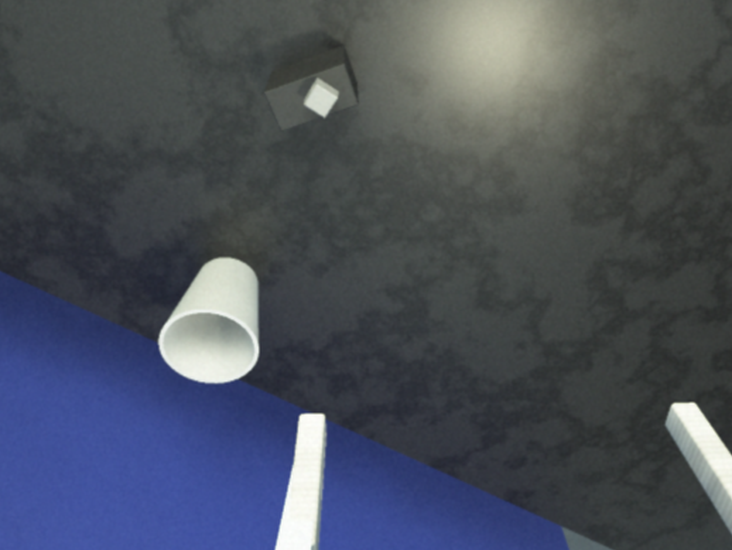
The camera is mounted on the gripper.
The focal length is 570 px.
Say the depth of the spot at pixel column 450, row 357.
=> Around 24.7 in.
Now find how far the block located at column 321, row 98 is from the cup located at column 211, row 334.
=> Around 10.2 in.
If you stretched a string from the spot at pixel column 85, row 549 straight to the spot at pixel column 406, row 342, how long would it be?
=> Around 15.4 in.
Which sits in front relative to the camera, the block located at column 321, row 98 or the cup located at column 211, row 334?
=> The block.
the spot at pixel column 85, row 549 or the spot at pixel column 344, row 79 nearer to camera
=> The spot at pixel column 344, row 79.
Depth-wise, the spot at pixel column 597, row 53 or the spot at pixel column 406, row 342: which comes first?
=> The spot at pixel column 597, row 53.
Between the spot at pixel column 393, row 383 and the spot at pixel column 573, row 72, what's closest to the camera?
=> The spot at pixel column 573, row 72.
